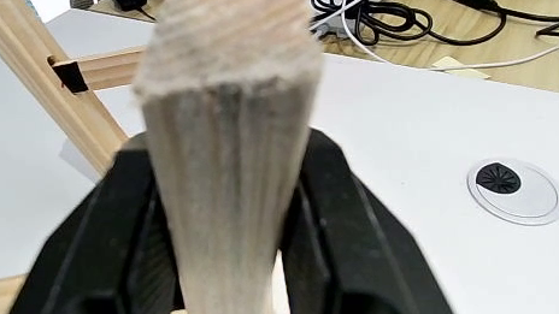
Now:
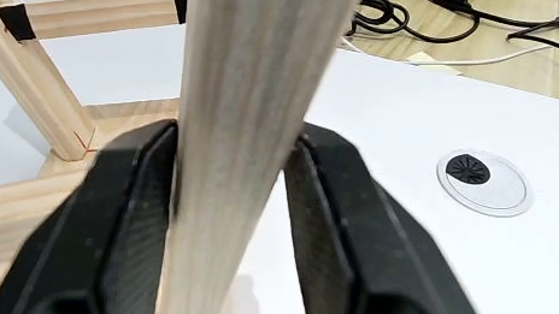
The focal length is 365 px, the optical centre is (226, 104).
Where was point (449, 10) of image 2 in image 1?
[475, 8]
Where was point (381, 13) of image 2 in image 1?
[403, 20]
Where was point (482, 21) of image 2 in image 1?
[509, 18]
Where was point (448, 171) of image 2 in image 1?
[479, 181]
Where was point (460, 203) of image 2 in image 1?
[491, 214]
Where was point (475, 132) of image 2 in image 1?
[505, 139]
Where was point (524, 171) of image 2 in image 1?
[556, 177]
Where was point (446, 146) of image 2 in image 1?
[475, 155]
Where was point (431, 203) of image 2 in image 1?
[462, 215]
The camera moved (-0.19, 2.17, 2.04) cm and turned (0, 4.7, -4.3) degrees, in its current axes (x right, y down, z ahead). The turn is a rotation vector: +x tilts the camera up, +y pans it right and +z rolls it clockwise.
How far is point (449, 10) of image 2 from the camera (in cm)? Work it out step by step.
In image 1: (475, 8)
Lens distortion: small
Corrected for the turn = (475, 8) rotated by (0, -4.7, 4.3) degrees = (439, 30)
Shift in y = 30 - 10 = 20 px
Pixels from centre = 30 - 104 = -74 px
Depth = (focal length * move down - pixels from centre * move ahead) / shift = (365 * 2.17 - (-74) * 2.04) / 20 = (792.05 - (-150.96)) / 20 = 943.01 / 20 = 47.2 cm
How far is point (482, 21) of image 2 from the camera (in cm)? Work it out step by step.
In image 1: (509, 18)
Lens distortion: small
Corrected for the turn = (509, 18) rotated by (0, -4.7, 4.3) degrees = (469, 42)
Shift in y = 42 - 21 = 21 px
Pixels from centre = 42 - 104 = -62 px
Depth = (focal length * move down - pixels from centre * move ahead) / shift = (365 * 2.17 - (-62) * 2.04) / 21 = (792.05 - (-126.48)) / 21 = 918.53 / 21 = 43.7 cm
